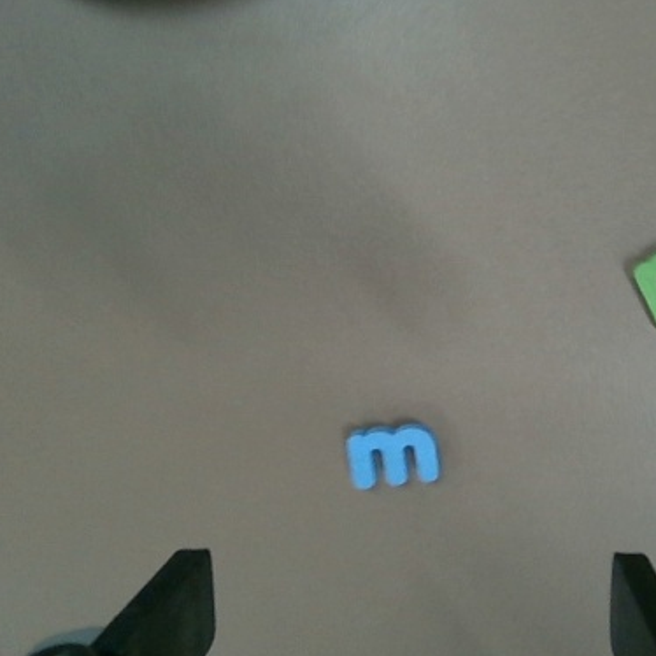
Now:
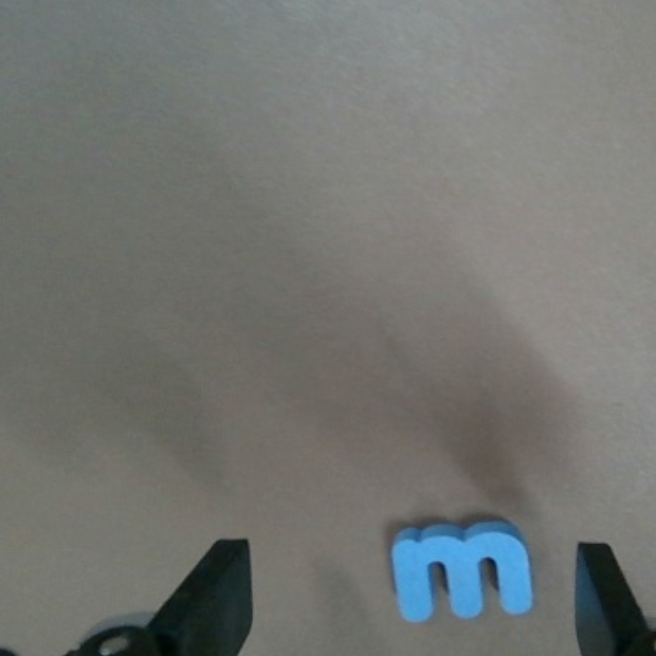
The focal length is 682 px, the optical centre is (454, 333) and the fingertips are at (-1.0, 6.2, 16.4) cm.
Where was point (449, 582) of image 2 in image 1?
[384, 462]
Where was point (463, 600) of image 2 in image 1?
[394, 474]
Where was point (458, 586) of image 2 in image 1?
[390, 465]
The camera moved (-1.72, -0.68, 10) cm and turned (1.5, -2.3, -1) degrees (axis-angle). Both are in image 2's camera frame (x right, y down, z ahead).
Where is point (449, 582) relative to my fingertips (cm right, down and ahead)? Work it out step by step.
Match in image 1: (384, 462)
Lens distortion: small
Without the rotation = (384, 462) rotated by (-1.5, 2.3, 1) degrees = (409, 479)
Parallax in y = 479 - 582 = -103 px
Pixels from centre = 479 - 333 = 146 px
Depth = (focal length * move down - pixels from centre * move ahead) / parallax = (682 * (-0.68) - 146 * 10) / (-103) = (-463.76 - 1460) / (-103) = -1923.76 / (-103) = 18.7 cm
Right of the camera = (x - centre x) * depth / focal length = (449 - 454) * 18.7 / 682 = -0.1 cm
Down from the camera = (y - centre y) * depth / focal length = (582 - 333) * 18.7 / 682 = 6.8 cm
From the fingertips = (right, down, depth) - fingertips = (-0.1, 6.8, 18.7) - (-1.0, 6.2, 16.4) = (0.9, 0.6, 2.3) cm
Between the fingers? no
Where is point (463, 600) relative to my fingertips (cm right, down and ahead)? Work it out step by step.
Match in image 1: (394, 474)
Lens distortion: small
Without the rotation = (394, 474) rotated by (-1.5, 2.3, 1) degrees = (419, 491)
Parallax in y = 491 - 600 = -109 px
Pixels from centre = 491 - 333 = 158 px
Depth = (focal length * move down - pixels from centre * move ahead) / parallax = (682 * (-0.68) - 158 * 10) / (-109) = (-463.76 - 1580) / (-109) = -2043.76 / (-109) = 18.8 cm
Right of the camera = (x - centre x) * depth / focal length = (463 - 454) * 18.8 / 682 = 0.2 cm
Down from the camera = (y - centre y) * depth / focal length = (600 - 333) * 18.8 / 682 = 7.4 cm
From the fingertips = (right, down, depth) - fingertips = (0.2, 7.4, 18.8) - (-1.0, 6.2, 16.4) = (1.2, 1.2, 2.4) cm
Between the fingers? no
